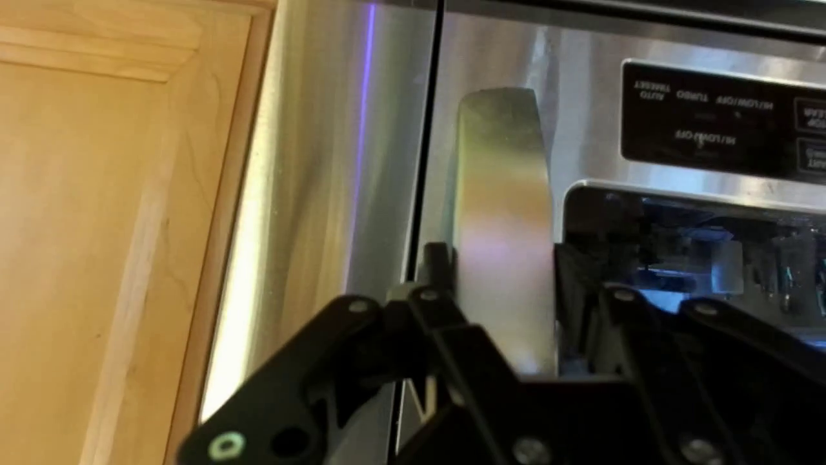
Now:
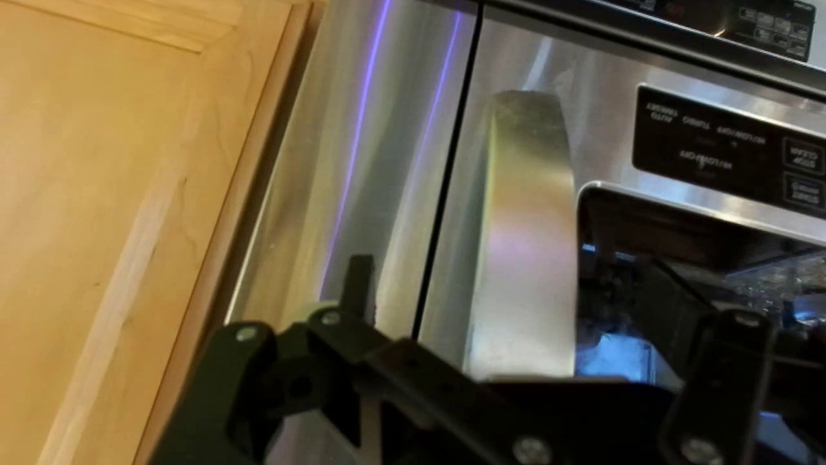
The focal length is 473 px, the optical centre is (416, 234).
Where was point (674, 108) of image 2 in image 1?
[665, 82]
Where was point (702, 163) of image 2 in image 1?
[701, 141]
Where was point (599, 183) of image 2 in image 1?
[585, 182]
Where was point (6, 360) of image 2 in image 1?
[23, 418]
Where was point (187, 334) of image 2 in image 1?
[189, 376]
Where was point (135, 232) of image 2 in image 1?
[127, 278]
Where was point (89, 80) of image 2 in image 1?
[60, 128]
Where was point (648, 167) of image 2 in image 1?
[639, 155]
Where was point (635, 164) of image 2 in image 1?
[624, 154]
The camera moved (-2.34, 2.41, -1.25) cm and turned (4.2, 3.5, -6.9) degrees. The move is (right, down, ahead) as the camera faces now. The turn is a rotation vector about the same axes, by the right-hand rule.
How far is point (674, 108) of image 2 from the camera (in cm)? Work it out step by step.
Match in image 1: (665, 82)
Lens distortion: small
Corrected for the turn = (665, 82) rotated by (-4.2, -3.5, 6.9) degrees = (639, 151)
Parallax in y = 151 − 108 = 43 px
Pixels from centre = 151 − 234 = -83 px
Depth = (focal length × move down − pixels from centre × move ahead) / parallax = (473 × 2.41 − (-83) × (-1.25)) / 43 = (1139.93 − 103.75) / 43 = 1036.18 / 43 = 24.1 cm
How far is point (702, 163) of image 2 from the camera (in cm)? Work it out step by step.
Match in image 1: (701, 141)
Lens distortion: small
Corrected for the turn = (701, 141) rotated by (-4.2, -3.5, 6.9) degrees = (667, 211)
Parallax in y = 211 − 163 = 48 px
Pixels from centre = 211 − 234 = -23 px
Depth = (focal length × move down − pixels from centre × move ahead) / parallax = (473 × 2.41 − (-23) × (-1.25)) / 48 = (1139.93 − 28.75) / 48 = 1111.18 / 48 = 23.1 cm
